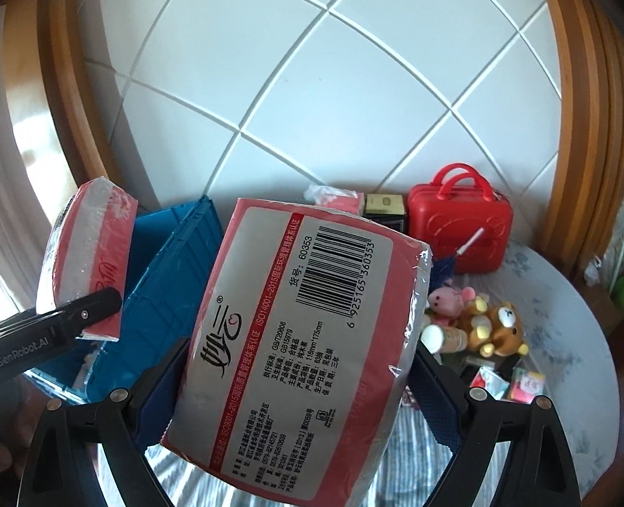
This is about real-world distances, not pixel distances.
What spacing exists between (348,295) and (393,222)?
607mm

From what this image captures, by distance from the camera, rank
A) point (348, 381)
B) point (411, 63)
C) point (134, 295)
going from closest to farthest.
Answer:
point (348, 381), point (134, 295), point (411, 63)

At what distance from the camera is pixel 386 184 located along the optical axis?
0.740m

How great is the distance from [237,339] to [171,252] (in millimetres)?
453

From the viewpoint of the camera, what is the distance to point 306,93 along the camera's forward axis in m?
0.593

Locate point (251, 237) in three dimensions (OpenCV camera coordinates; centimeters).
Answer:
(-2.3, -0.6, 10.0)

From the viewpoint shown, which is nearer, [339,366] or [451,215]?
[339,366]

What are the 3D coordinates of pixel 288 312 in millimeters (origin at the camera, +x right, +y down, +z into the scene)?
(-8, 20, 89)

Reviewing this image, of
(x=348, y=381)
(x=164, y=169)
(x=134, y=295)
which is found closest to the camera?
(x=348, y=381)

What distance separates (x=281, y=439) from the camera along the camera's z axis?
73mm

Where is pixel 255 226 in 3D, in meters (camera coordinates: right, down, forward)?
(-0.022, -0.011, 0.102)

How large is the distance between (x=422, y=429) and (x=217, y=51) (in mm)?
980

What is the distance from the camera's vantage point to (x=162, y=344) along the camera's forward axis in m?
0.380

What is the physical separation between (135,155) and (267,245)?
85.6 cm

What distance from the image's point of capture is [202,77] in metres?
0.551

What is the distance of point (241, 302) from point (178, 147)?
76.5 cm

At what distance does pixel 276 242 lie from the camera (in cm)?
9.9

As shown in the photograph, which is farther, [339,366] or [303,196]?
[303,196]

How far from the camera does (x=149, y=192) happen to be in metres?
0.755

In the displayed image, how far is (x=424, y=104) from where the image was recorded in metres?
0.588

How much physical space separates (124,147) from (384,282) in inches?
36.13

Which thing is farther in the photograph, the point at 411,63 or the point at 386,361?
the point at 411,63

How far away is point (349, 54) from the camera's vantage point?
0.523 meters
